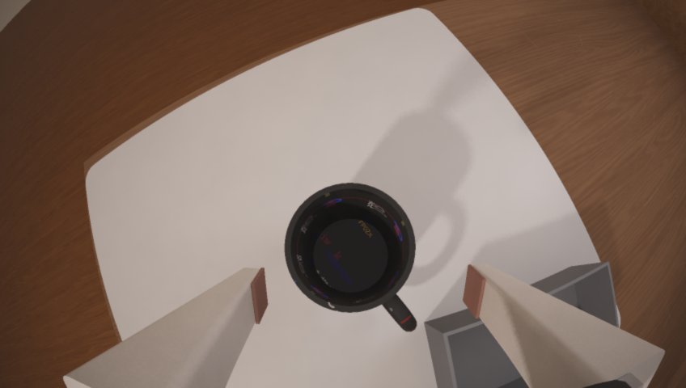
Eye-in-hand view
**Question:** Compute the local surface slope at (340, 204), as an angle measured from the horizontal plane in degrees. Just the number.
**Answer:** 87

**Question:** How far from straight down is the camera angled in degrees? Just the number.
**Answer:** 16

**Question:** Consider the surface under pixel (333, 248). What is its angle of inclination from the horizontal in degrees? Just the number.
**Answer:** 0

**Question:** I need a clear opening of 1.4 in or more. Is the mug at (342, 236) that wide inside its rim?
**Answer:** yes

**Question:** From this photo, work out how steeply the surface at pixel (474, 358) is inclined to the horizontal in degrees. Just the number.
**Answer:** 0

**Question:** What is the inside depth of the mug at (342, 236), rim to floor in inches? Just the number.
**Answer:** 2.7

